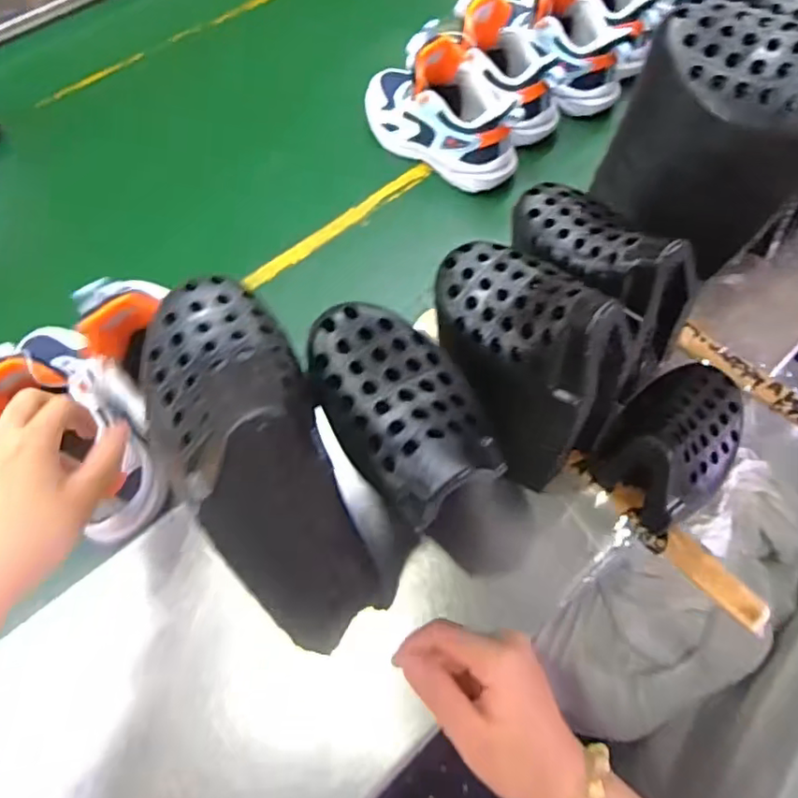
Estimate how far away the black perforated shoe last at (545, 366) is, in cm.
38.5
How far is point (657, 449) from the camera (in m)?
0.37
